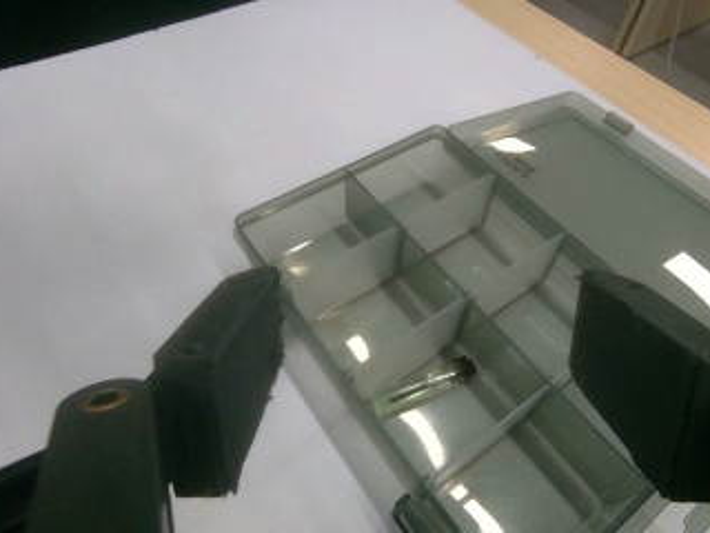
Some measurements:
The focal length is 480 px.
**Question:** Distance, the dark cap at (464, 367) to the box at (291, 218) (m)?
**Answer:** 0.114 meters

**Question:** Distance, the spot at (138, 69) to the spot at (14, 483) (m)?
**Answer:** 0.380 meters

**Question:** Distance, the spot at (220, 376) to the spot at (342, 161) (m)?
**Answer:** 0.263 meters

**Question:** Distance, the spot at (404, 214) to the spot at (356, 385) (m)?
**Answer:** 0.122 meters

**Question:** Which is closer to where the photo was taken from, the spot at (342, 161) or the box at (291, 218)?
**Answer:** the box at (291, 218)

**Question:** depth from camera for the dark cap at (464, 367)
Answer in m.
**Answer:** 0.224 meters

